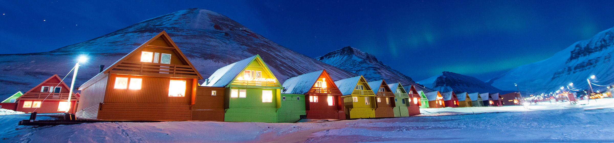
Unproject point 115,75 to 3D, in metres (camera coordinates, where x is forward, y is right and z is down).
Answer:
(20.62, -15.42, 0.36)

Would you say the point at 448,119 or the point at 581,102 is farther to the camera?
the point at 581,102

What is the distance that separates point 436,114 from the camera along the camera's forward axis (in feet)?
176

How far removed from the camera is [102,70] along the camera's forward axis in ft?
94.7

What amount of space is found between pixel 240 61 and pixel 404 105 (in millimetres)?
36578

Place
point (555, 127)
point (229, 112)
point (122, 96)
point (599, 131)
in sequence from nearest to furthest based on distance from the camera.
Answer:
1. point (599, 131)
2. point (555, 127)
3. point (122, 96)
4. point (229, 112)

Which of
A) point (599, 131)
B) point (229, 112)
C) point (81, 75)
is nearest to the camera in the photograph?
point (599, 131)

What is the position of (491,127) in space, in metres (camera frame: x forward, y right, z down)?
(16.16, 11.61, 3.55)

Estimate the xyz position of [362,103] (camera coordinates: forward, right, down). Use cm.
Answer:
(4409, 961, 543)

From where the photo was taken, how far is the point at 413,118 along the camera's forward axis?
32656 millimetres

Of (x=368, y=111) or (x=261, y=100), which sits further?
(x=368, y=111)

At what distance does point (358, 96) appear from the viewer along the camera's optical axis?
43.5 meters

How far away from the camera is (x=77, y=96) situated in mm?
44094

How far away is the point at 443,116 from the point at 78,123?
42.3 meters

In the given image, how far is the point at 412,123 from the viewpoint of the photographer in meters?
24.0

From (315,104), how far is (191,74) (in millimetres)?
17660

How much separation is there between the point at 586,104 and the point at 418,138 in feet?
197

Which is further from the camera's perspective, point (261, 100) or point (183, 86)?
point (261, 100)

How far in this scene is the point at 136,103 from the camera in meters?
21.0

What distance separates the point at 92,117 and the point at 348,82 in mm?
35195

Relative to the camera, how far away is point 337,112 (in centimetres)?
3841

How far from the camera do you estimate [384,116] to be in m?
48.0

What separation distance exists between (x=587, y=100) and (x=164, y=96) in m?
94.8
